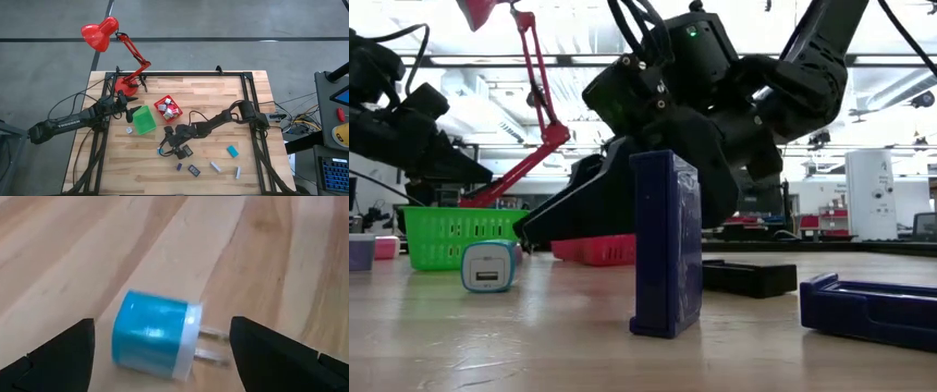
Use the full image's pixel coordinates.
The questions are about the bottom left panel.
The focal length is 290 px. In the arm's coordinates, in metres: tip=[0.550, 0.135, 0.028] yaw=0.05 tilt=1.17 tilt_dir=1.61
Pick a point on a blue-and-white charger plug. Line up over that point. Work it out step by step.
Blue-and-white charger plug: pixel (157, 345)
Going straight down, the gripper lands at: (170, 350)
Offset right in the image ~ -0.005 m
Offset up in the image ~ 0.002 m
Image right, in the arm's axes = (cos(yaw), sin(yaw)) = (cos(0.05), sin(0.05)) = (0.999, 0.050)
Image up, in the arm's axes = (-sin(yaw), cos(yaw)) = (-0.050, 0.999)
Move = offset right * image right + offset up * image up = -0.005 * (0.999, 0.050) + 0.002 * (-0.050, 0.999) = (-0.005, 0.002) m
Target = tip + move = (0.550, 0.135) + (-0.005, 0.002) = (0.545, 0.137) m
Length of the move = sqrt((-0.005)**2 + 0.002**2) = 0.005 m
Lined up already (within 0.02 m)? 0.005 < 0.02, so yes
